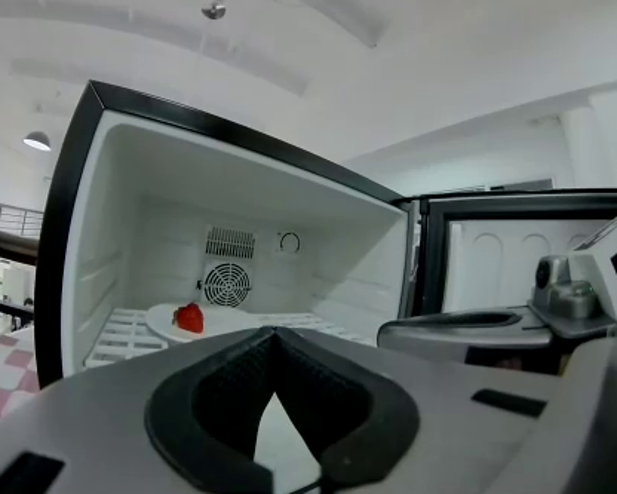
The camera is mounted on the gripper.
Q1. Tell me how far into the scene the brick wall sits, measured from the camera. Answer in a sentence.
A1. I don't see any brick wall in this image.

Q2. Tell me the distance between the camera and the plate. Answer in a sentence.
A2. In this image, the depth of the plate is roughly 24.1 cm.

